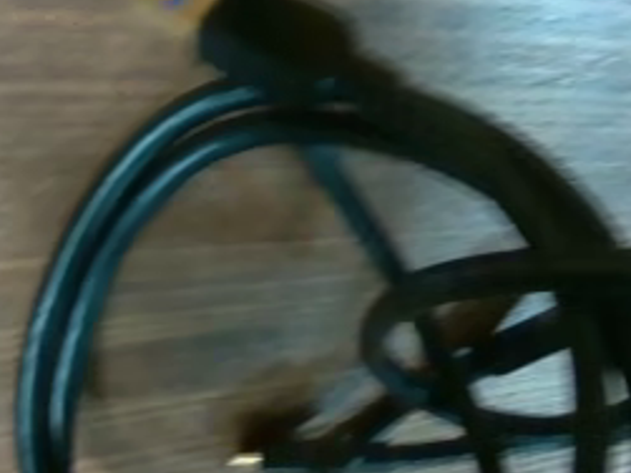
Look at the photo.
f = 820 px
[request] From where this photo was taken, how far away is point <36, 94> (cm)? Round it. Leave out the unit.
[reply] 13
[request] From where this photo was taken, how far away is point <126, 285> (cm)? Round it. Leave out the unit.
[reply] 15
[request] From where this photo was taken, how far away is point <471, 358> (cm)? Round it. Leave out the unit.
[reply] 18
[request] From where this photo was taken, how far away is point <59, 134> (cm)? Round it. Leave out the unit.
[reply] 13
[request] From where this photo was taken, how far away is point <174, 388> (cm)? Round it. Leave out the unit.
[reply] 16
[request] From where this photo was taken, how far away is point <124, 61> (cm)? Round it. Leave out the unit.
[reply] 13
